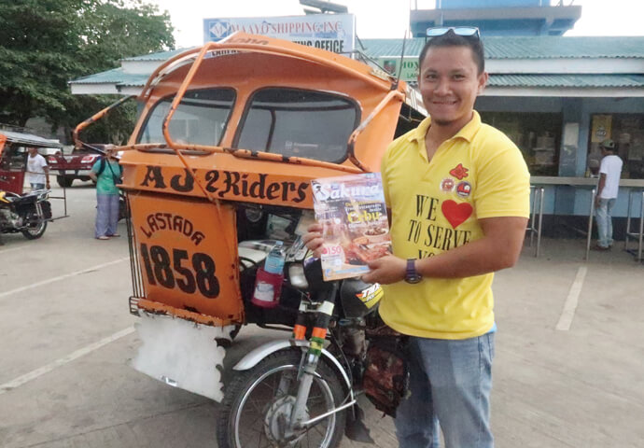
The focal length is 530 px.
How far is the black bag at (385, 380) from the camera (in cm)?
206.8
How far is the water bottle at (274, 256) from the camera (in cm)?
307.0
